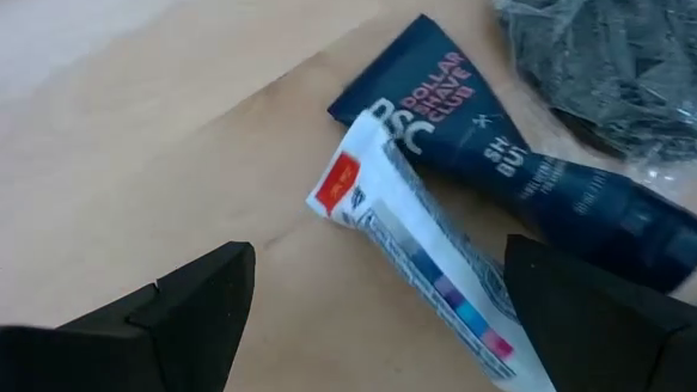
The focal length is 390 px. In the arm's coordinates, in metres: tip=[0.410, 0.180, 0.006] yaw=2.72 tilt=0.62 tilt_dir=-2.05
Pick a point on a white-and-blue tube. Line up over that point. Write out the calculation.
White-and-blue tube: pixel (417, 249)
Where the gripper would land: (378, 248)
Gap right in the image ≈ 0.008 m
Gap up in the image ≈ -0.002 m
Image right, in the arm's axes = (cos(yaw), sin(yaw)) = (cos(2.72), sin(2.72)) = (-0.912, 0.409)
Image up, in the arm's axes = (-sin(yaw), cos(yaw)) = (-0.409, -0.912)
Move = gap right × image right + gap up × image up = 0.008 × (-0.912, 0.409) + (-0.002) × (-0.409, -0.912) = (-0.006, 0.005) m
Goal = tip + move = (0.410, 0.180) + (-0.006, 0.005) = (0.404, 0.185) m
Length of the move = √((-0.006)² + 0.005²) = 0.008 m
Already lined up (within 0.02 m)? 0.008 < 0.02, so yes
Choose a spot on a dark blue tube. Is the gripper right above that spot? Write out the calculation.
Dark blue tube: pixel (519, 166)
Where the gripper would land: (378, 248)
Gap right in the image ≈ 0.032 m
Gap up in the image ≈ 0.017 m
Image right, in the arm's axes = (cos(yaw), sin(yaw)) = (cos(2.72), sin(2.72)) = (-0.912, 0.409)
Image up, in the arm's axes = (-sin(yaw), cos(yaw)) = (-0.409, -0.912)
Move = gap right × image right + gap up × image up = 0.032 × (-0.912, 0.409) + 0.017 × (-0.409, -0.912) = (-0.036, -0.002) m
Goal = tip + move = (0.410, 0.180) + (-0.036, -0.002) = (0.374, 0.178) m
Length of the move = √((-0.036)² + (-0.002)²) = 0.036 m
Lined up (within 0.02 m)? 0.036 ≥ 0.02, so no
